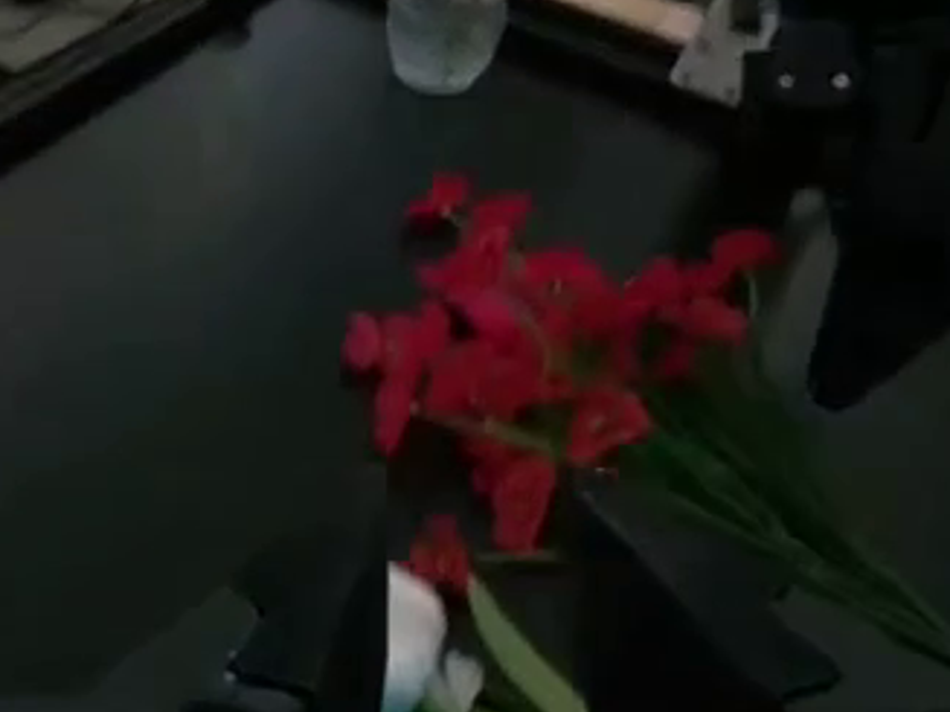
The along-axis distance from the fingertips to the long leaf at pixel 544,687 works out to 155 millimetres.
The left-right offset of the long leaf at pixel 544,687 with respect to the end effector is 39 millimetres right.
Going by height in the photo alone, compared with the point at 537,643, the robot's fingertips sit higher.
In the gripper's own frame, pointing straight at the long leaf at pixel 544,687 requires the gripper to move down.
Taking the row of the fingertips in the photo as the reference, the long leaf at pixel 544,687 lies below it.
